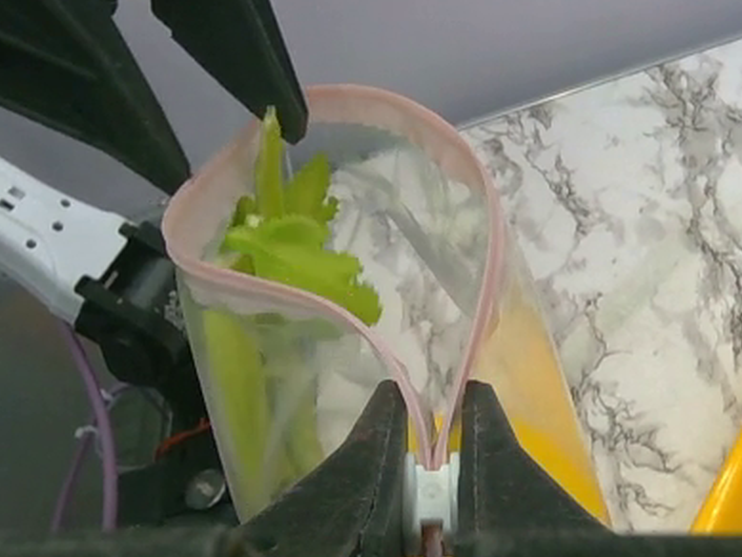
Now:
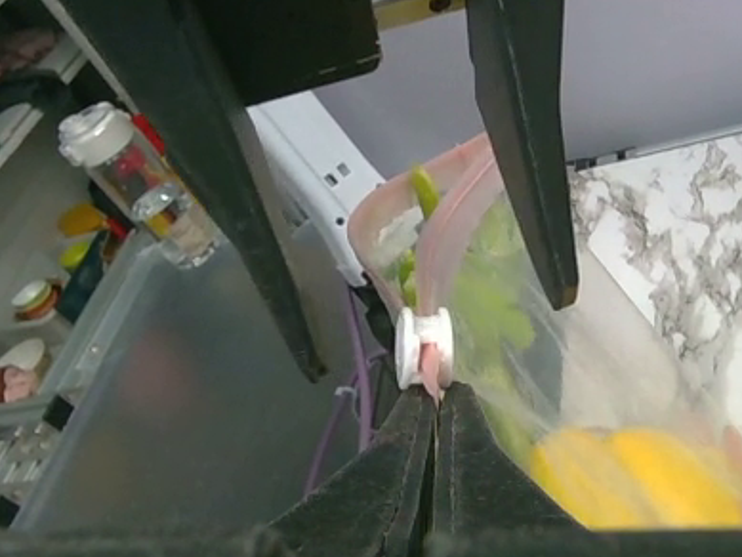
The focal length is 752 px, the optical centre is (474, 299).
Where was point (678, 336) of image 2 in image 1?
[425, 324]
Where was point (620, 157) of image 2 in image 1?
[363, 158]
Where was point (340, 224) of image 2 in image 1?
[33, 246]
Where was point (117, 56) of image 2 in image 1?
moved
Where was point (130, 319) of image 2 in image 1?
out of view
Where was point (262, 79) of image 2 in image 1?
moved
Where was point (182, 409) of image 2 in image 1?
out of view
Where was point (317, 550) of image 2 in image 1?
on the gripper
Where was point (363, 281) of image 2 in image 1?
[75, 304]
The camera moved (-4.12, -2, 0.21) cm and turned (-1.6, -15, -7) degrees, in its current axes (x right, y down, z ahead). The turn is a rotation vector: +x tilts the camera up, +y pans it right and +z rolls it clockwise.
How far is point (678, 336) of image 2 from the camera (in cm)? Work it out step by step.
In image 1: (425, 324)
Lens distortion: small
Corrected for the turn = (425, 324) rotated by (1.6, 15, 7) degrees = (622, 309)
Shift in x = 622 - 678 = -56 px
Pixels from centre = 622 - 474 = 148 px
Depth = (focal length * move right - pixels from centre * move ahead) / shift = (752 * (-4.12) - 148 * 0.21) / (-56) = (-3098.24 - 31.08) / (-56) = -3129.32 / (-56) = 55.9 cm
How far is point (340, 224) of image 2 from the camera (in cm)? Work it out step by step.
In image 1: (33, 246)
Lens distortion: small
Corrected for the turn = (33, 246) rotated by (1.6, 15, 7) degrees = (275, 195)
Shift in x = 275 - 340 = -65 px
Pixels from centre = 275 - 474 = -199 px
Depth = (focal length * move right - pixels from centre * move ahead) / shift = (752 * (-4.12) - (-199) * 0.21) / (-65) = (-3098.24 - (-41.79)) / (-65) = -3056.45 / (-65) = 47.0 cm
